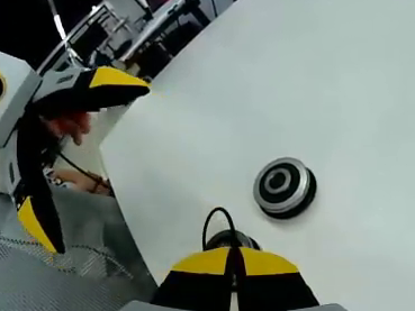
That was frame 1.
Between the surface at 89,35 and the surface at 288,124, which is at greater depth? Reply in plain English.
Looks like the surface at 89,35.
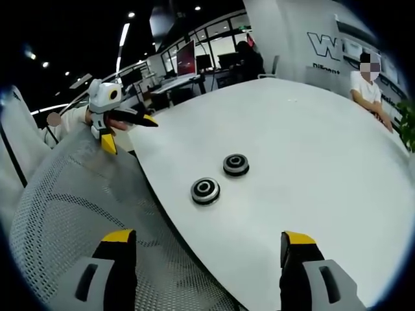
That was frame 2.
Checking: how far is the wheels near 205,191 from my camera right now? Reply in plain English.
Somewhere near 0.191 meters.
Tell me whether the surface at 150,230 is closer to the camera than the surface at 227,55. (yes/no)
yes
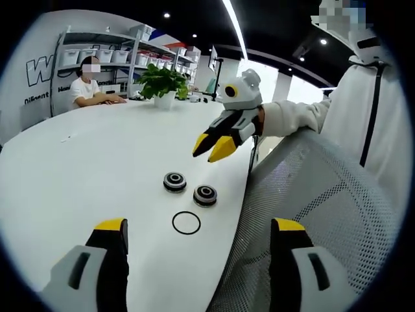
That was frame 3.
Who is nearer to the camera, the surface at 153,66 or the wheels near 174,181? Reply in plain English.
The wheels near 174,181.
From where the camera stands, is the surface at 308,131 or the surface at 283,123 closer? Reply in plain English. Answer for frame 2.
The surface at 308,131 is in front.
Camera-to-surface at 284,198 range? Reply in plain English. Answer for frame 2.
The surface at 284,198 sits about 0.173 meters away.
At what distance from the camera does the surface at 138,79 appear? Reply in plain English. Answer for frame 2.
Somewhere near 2.294 meters.
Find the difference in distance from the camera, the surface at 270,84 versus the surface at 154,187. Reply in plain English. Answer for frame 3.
That's about 4.213 meters.
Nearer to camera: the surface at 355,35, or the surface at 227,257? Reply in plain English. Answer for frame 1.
The closer one is the surface at 227,257.
